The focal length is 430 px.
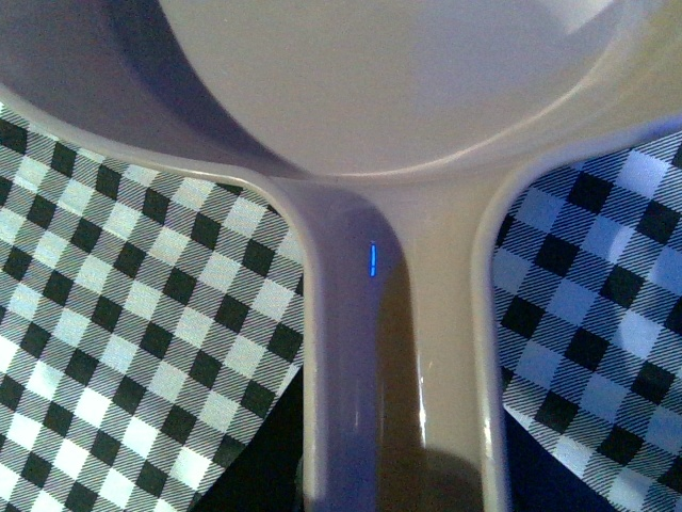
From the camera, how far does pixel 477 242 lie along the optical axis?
0.068 metres

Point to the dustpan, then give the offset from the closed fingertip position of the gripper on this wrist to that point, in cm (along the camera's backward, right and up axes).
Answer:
[394,160], offset (-3.1, 0.8, 5.3)

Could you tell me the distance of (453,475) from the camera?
2.80 inches

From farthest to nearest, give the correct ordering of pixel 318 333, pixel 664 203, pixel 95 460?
1. pixel 95 460
2. pixel 664 203
3. pixel 318 333

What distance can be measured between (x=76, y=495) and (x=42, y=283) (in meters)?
0.076

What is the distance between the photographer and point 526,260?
125mm

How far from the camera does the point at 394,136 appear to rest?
132 mm

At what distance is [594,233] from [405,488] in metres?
0.092

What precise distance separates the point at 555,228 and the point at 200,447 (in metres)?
0.132

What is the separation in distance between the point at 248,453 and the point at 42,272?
131mm

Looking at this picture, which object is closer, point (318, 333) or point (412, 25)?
point (318, 333)

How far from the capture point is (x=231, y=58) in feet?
0.466

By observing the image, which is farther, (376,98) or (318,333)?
(376,98)

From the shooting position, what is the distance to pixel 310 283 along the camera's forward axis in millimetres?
72

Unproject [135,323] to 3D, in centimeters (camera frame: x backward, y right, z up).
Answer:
(-14.6, -7.1, -2.1)

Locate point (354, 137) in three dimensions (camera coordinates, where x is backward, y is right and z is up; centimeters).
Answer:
(-13.4, 0.4, 3.9)

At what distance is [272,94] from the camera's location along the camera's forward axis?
0.458 ft

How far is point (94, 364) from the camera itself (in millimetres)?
148
